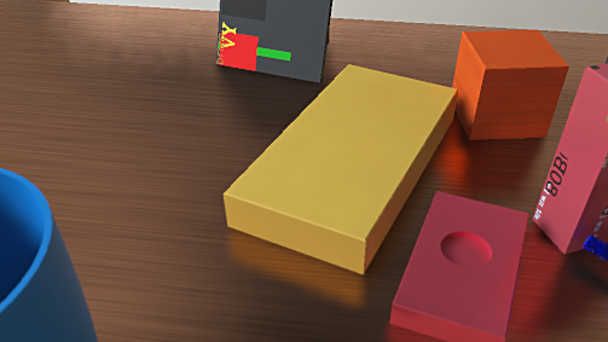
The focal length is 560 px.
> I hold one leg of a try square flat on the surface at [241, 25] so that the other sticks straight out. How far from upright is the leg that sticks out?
68°
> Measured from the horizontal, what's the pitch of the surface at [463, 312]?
0°
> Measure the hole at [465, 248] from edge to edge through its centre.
0.9 inches
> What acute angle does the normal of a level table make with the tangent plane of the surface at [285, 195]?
90°
